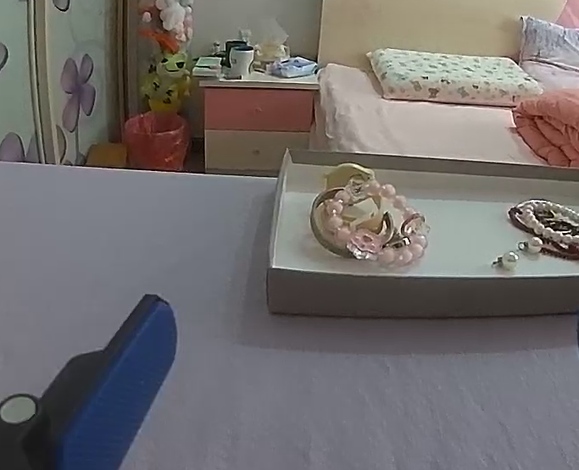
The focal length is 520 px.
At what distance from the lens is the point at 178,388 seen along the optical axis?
277 millimetres

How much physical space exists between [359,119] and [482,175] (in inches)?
46.82

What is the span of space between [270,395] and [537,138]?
1.507 metres

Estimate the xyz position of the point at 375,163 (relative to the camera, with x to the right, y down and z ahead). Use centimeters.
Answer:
(8.4, -6.9, 50.1)

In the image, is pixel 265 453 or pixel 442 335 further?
pixel 442 335

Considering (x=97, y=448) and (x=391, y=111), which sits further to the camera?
(x=391, y=111)

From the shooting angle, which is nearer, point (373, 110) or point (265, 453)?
point (265, 453)

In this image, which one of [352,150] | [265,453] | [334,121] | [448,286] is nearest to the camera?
[265,453]

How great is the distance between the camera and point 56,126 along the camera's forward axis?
154.3 centimetres

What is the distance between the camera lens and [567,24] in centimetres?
208.8

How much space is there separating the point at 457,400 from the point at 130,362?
22.1cm

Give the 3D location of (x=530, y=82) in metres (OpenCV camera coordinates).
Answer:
(0.951, -0.597, 1.847)

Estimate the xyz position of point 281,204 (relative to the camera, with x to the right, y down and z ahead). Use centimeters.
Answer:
(-0.7, -2.6, 44.1)

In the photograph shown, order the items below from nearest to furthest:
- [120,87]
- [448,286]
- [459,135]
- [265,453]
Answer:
[265,453], [448,286], [459,135], [120,87]

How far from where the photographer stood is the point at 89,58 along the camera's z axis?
5.870ft

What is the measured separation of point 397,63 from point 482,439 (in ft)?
6.174

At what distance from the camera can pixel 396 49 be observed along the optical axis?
212.1cm

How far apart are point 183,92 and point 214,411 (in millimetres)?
2011

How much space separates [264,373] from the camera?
0.291 m

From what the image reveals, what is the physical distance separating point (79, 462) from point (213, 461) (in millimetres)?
173

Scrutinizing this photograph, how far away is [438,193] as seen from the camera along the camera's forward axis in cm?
49.5

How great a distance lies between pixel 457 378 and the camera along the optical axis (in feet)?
0.938

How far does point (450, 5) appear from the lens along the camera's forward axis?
6.780 ft
